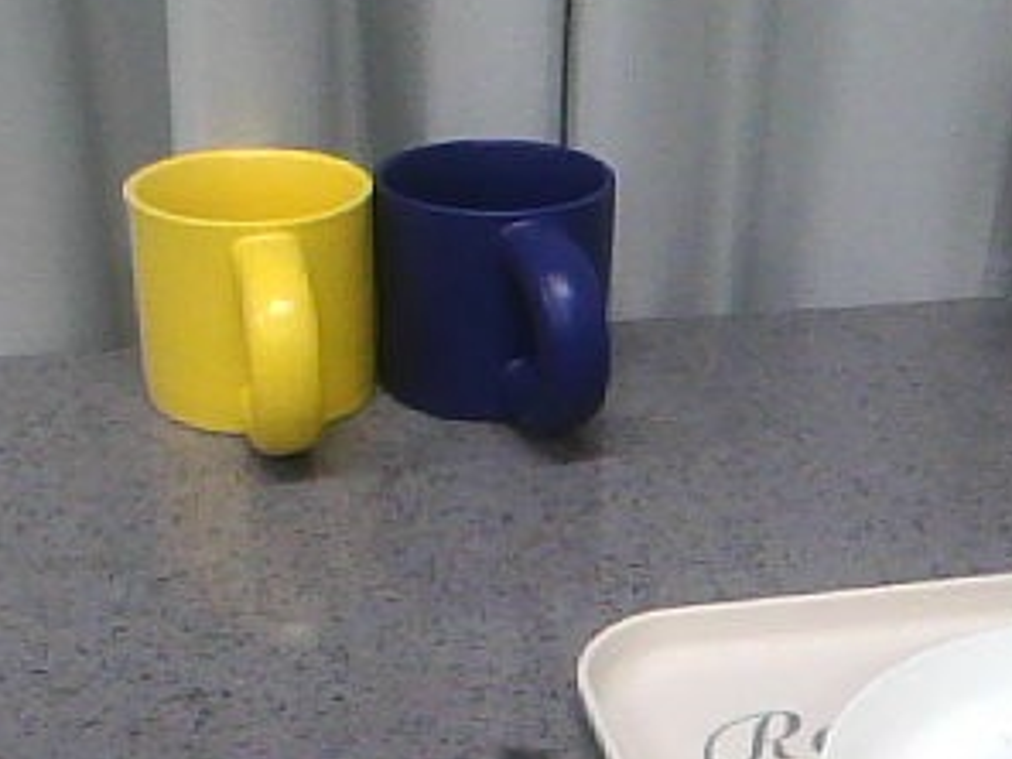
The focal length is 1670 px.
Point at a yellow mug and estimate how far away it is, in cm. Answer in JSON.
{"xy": [247, 234], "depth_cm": 56.4}
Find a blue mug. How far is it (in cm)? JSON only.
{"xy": [490, 227], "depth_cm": 57.3}
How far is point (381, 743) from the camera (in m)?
0.442
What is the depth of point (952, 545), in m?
0.534
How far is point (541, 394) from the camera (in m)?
0.576
